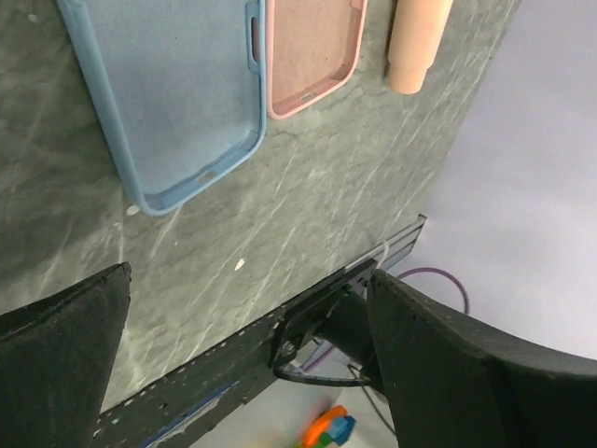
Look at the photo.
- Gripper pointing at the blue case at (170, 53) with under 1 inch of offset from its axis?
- nope
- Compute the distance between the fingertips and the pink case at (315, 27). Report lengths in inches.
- The pink case at (315, 27) is 5.2 inches away.
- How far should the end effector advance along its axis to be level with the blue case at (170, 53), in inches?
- 2.5 inches in the pointing direction.
